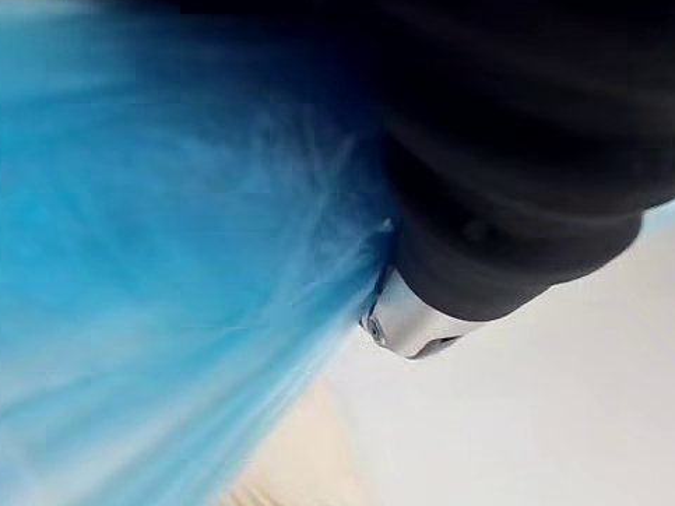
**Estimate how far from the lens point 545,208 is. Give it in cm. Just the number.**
6.0

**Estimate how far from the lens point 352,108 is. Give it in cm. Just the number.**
8.0

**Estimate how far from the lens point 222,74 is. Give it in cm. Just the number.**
7.2

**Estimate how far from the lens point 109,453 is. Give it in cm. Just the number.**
7.7

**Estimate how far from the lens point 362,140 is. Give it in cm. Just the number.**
8.2

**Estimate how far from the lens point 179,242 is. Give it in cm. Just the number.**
7.5

